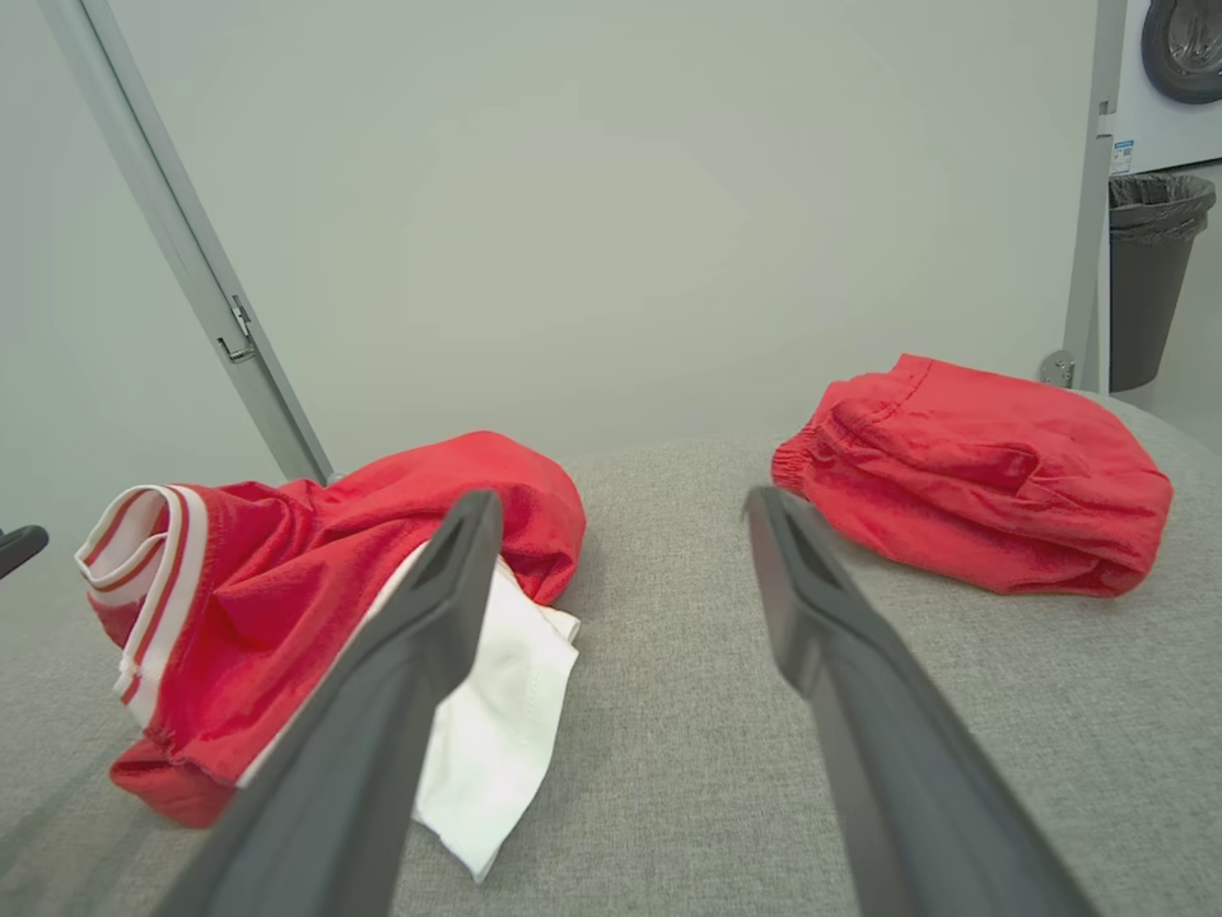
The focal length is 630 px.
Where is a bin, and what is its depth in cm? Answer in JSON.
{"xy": [1150, 274], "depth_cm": 91.4}
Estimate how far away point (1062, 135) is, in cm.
59.2
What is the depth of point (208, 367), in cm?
76.7
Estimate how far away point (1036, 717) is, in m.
0.213
